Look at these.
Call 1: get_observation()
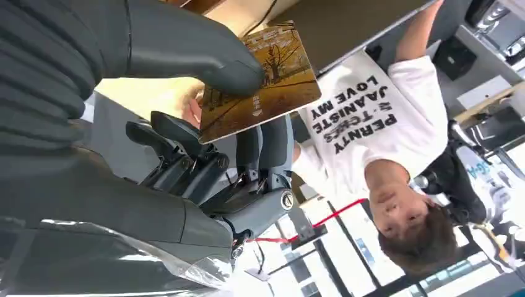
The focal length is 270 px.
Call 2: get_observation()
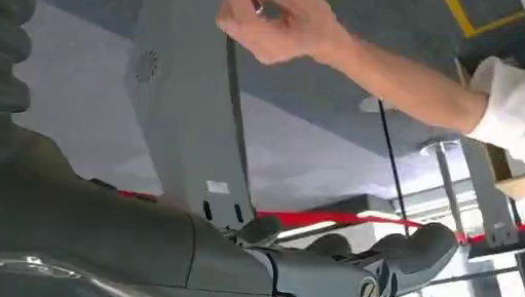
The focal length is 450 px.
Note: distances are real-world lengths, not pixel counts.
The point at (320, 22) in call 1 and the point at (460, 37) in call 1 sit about 2.92 m from each other.
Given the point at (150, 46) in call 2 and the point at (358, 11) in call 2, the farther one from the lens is the point at (358, 11) in call 2.
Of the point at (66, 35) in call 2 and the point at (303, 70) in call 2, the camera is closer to the point at (66, 35) in call 2.
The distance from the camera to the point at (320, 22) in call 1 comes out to 0.40 m.
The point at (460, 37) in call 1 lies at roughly 2.53 m from the camera.
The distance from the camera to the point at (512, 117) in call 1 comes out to 2.44 m.
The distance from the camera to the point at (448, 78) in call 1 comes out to 2.64 m.
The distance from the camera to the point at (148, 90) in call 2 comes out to 1.20 m.
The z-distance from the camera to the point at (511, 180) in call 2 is 2.09 m.
